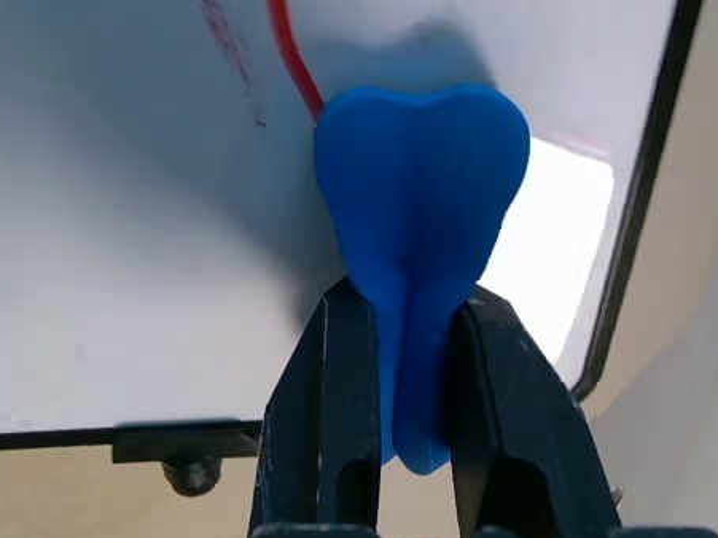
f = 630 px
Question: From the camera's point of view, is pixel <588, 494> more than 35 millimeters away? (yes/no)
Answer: Yes.

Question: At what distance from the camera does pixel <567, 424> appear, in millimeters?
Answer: 86 millimeters.

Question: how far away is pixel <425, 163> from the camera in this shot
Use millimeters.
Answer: 100 millimeters.

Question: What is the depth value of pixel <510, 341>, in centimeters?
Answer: 10.0 centimeters.

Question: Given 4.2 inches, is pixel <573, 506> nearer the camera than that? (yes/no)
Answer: Yes.

